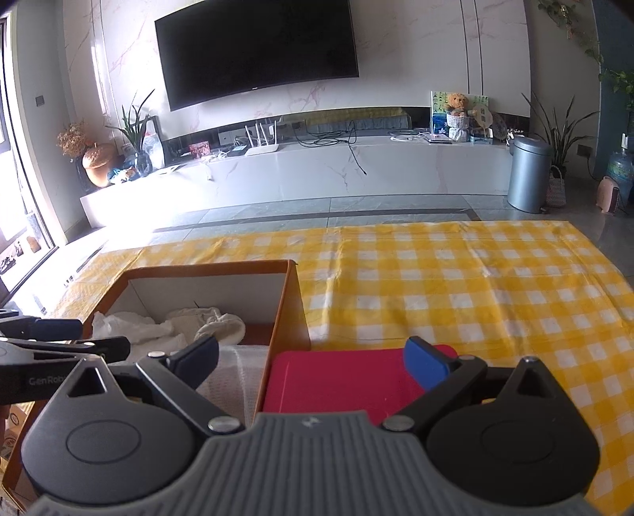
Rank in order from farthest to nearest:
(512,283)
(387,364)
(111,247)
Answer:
1. (111,247)
2. (512,283)
3. (387,364)

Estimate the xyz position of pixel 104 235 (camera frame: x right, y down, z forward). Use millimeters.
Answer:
(-1555, -239, 1815)

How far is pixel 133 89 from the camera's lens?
5.038 feet

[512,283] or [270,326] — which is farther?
[512,283]

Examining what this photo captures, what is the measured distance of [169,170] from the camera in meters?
1.73

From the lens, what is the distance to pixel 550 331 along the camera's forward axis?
280 millimetres

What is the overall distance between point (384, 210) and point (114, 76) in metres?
2.12

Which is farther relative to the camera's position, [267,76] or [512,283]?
[267,76]

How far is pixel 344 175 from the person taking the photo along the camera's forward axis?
5.244 feet

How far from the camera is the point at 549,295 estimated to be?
328mm

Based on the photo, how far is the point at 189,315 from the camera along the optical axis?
0.32m

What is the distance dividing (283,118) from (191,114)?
640mm

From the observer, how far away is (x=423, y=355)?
0.348 ft

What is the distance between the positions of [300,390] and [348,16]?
1750 mm

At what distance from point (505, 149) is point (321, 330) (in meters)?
1.69

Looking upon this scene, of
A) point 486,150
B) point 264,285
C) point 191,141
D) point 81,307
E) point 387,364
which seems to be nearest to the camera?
point 387,364

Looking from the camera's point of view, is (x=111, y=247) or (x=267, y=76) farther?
(x=111, y=247)

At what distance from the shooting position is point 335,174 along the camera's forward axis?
160.3 cm

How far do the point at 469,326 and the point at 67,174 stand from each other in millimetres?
2765

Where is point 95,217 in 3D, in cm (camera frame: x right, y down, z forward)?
(-174.5, -39.7, 190.0)

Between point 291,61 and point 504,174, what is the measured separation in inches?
55.27

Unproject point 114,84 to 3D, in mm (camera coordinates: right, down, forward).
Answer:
(-1453, -1336, 1503)

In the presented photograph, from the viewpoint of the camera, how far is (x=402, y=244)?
0.48m
